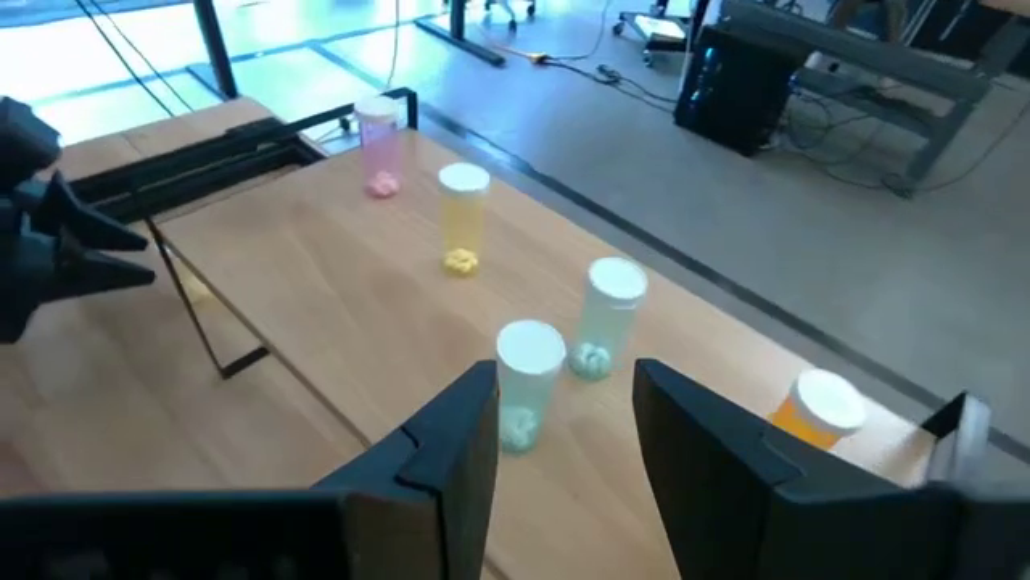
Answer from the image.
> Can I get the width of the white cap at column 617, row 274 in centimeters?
roughly 2.7 centimetres
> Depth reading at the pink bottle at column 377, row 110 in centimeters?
roughly 31.2 centimetres
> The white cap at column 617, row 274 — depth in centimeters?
roughly 23.1 centimetres
